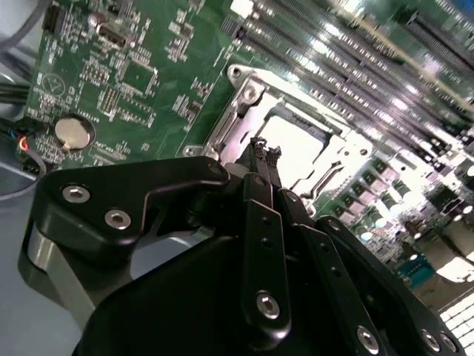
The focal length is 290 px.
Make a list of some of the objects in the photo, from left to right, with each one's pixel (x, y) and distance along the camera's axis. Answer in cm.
black cable: [15, 64], 17.1 cm
black cable: [23, 95], 17.8 cm
black cable: [31, 153], 16.6 cm
green motherboard: [115, 81], 16.3 cm

